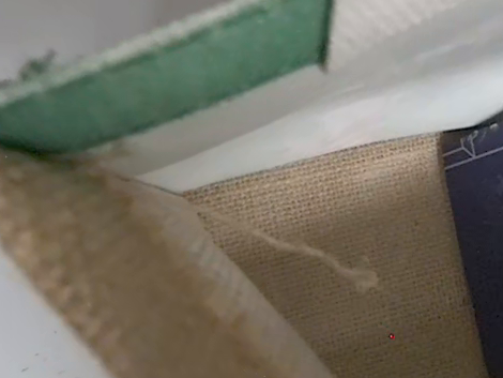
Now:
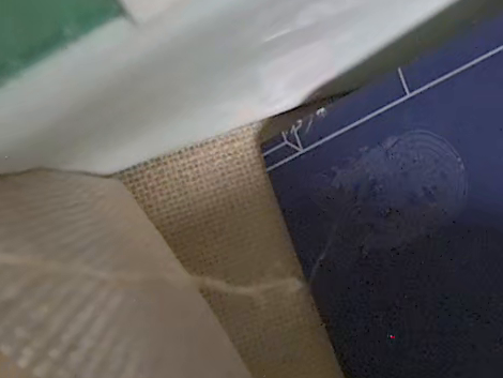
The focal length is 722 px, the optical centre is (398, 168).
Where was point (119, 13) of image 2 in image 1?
moved
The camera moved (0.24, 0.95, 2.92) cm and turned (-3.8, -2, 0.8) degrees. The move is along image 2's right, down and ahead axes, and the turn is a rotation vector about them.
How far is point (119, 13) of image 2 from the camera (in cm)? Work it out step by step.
In image 1: it moved, so can't triangulate
Estimated depth: about 7.2 cm
